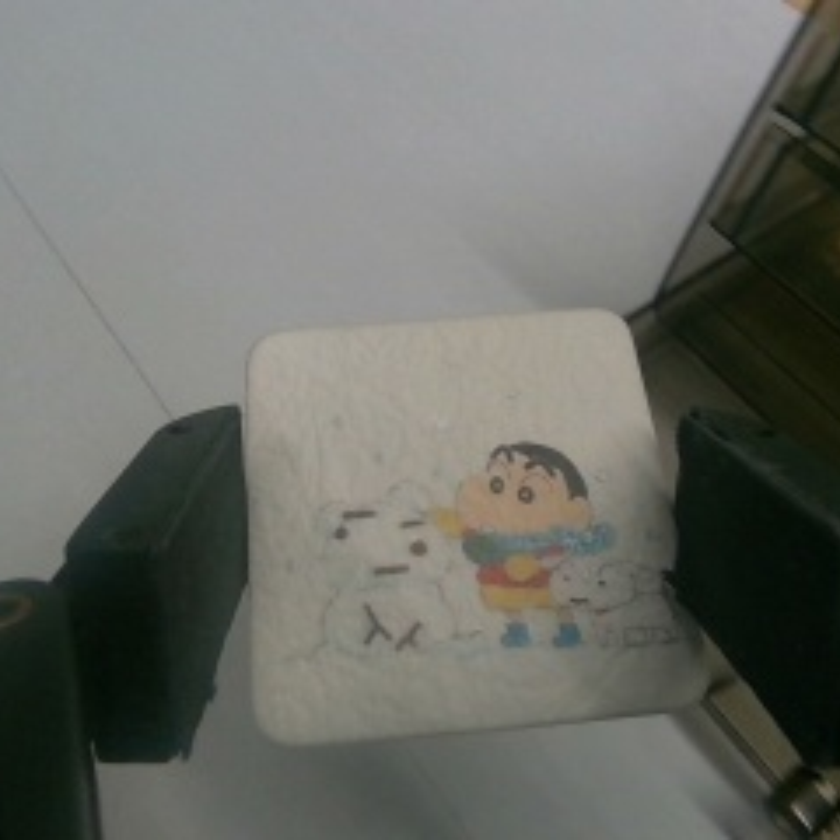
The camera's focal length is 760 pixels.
<question>open gripper how much for the cartoon card?</question>
<answer>0.048 m</answer>
